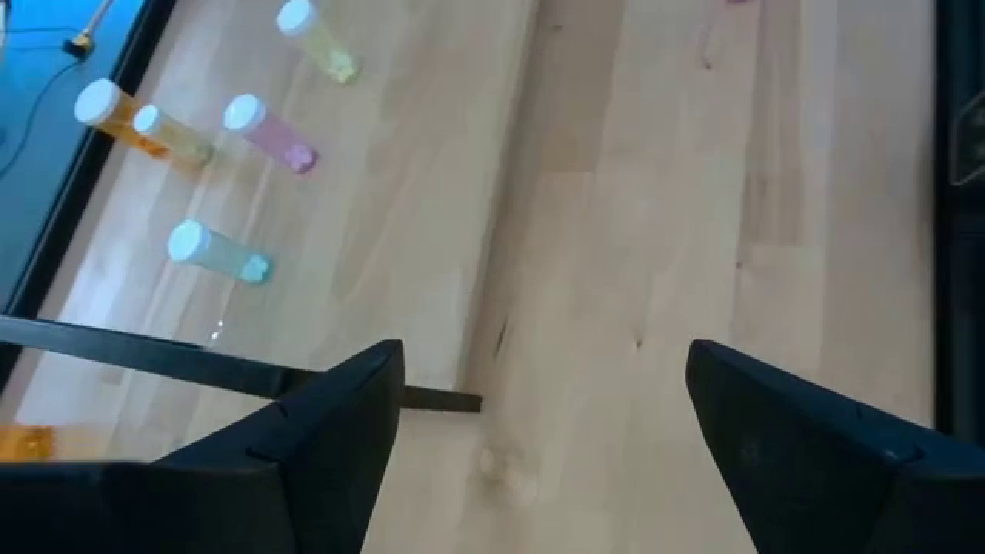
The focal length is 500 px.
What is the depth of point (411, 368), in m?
0.29
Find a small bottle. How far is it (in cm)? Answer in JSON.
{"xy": [248, 120], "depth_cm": 31.3}
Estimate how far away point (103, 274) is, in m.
0.47
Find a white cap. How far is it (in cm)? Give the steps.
Pixel: (97, 100)
Edge pixels: (78, 120), (114, 84)
Apparent span = √((114 − 78)² + (120 − 84)²) = 51 px
True span ≈ 4.5 cm
Distance from the camera = focal length × true span ÷ apparent span = 500 × 4.5 ÷ 51 = 44.1 cm
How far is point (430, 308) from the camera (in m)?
0.30
